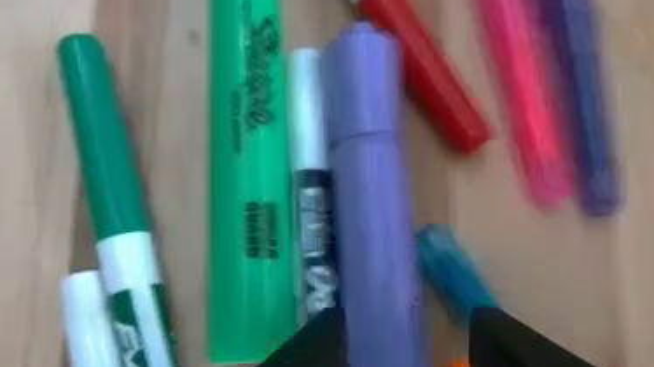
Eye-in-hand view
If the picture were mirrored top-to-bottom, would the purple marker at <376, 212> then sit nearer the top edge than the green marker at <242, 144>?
yes
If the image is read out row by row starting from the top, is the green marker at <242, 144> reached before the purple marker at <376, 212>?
yes
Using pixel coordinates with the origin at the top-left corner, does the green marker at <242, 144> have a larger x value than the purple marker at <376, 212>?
no
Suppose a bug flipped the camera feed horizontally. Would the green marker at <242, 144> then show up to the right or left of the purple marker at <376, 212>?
right
